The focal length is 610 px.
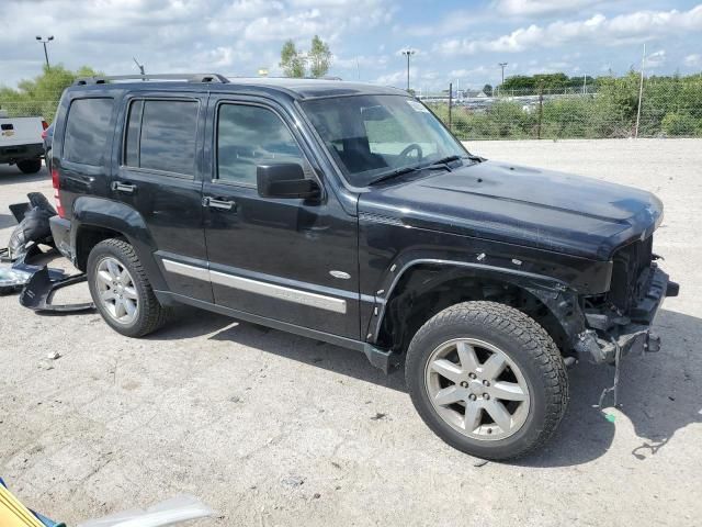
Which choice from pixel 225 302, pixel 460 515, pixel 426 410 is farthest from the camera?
pixel 225 302

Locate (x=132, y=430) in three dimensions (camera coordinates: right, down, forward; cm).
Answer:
(-134, 102, 374)

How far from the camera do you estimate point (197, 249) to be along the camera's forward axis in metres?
4.32

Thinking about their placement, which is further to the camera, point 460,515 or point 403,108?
point 403,108

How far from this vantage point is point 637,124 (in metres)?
19.5

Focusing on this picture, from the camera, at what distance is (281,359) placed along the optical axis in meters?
4.62

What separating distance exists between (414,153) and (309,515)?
244 cm

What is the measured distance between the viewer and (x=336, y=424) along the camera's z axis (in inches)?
148

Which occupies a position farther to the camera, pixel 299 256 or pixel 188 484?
pixel 299 256

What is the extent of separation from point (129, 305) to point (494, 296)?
3044 mm

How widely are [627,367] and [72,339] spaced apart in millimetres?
4341

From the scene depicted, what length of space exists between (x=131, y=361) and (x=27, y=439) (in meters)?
1.10

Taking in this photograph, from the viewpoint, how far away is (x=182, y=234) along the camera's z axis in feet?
14.3

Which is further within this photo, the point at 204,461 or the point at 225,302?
the point at 225,302

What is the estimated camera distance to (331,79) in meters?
4.91

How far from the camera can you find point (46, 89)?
37812mm

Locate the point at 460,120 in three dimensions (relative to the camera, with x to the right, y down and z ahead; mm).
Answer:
(4034, -5291, 22656)

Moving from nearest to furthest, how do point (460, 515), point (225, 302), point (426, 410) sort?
point (460, 515), point (426, 410), point (225, 302)

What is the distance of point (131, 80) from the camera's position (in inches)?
193

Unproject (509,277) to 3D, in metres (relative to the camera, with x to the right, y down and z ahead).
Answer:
(0.81, 0.07, 3.14)

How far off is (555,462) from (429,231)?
1424 millimetres

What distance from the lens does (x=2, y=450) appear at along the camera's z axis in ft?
11.7

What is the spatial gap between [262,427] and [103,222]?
219 centimetres
